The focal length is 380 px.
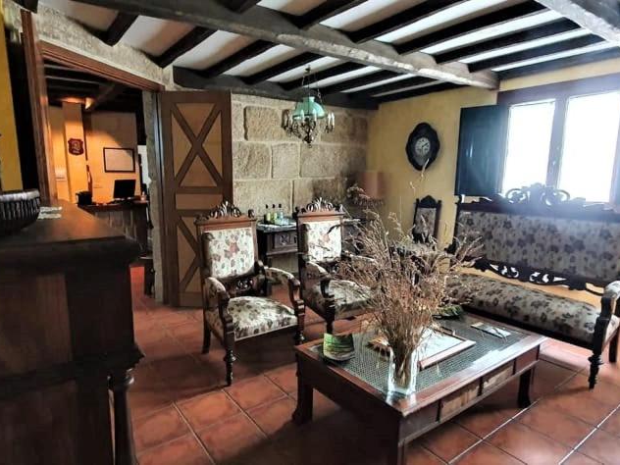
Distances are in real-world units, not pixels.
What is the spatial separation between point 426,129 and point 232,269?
3.05 meters

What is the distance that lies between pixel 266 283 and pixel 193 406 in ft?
3.52

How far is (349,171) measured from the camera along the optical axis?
5203 millimetres

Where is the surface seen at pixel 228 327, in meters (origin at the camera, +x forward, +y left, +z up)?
(2.28, 0.50, -0.57)

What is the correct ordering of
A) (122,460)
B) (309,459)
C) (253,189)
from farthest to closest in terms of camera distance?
(253,189)
(309,459)
(122,460)

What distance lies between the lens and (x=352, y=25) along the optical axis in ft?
8.74

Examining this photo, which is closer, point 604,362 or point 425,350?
point 425,350

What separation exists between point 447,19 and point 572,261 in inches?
77.8

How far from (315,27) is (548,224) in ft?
7.57

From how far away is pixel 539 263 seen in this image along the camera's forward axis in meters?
3.11

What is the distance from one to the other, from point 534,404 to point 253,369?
1.69 metres

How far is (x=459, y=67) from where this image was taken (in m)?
3.57

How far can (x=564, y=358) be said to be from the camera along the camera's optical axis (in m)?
2.80

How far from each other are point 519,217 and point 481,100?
159 centimetres

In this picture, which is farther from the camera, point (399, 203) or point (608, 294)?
point (399, 203)

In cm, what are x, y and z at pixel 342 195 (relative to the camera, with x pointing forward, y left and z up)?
(517, -43, 50)

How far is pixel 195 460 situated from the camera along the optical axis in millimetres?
1741

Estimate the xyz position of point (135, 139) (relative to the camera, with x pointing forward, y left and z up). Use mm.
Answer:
(6712, 3166, 1673)

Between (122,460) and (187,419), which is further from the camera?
(187,419)

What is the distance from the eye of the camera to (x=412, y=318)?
4.67ft

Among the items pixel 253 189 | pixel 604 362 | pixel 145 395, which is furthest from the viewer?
pixel 253 189

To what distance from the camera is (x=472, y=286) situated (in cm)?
256

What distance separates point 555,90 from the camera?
3623 millimetres
